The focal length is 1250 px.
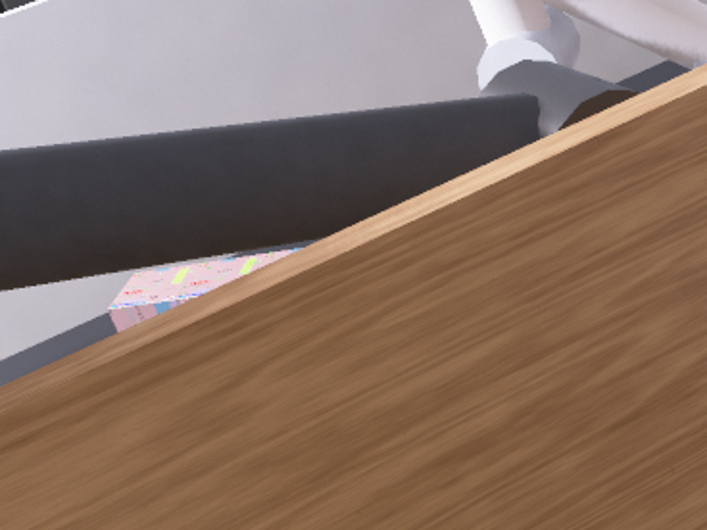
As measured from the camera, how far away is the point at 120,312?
4.089ft

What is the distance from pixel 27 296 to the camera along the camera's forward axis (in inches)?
66.26

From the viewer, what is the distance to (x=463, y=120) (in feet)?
2.07

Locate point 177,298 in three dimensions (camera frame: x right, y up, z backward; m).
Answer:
(-0.167, -0.032, -1.222)

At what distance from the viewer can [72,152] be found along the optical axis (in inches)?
22.00

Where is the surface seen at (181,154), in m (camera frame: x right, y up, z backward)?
(-0.077, 0.050, -0.571)

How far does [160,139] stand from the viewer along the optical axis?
0.58 meters

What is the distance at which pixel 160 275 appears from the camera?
127.8 cm

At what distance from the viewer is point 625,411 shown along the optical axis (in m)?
0.60

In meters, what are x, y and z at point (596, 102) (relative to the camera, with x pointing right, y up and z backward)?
(0.125, 0.084, -0.633)

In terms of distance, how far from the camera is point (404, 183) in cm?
61.1

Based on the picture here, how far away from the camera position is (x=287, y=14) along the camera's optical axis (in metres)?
1.68
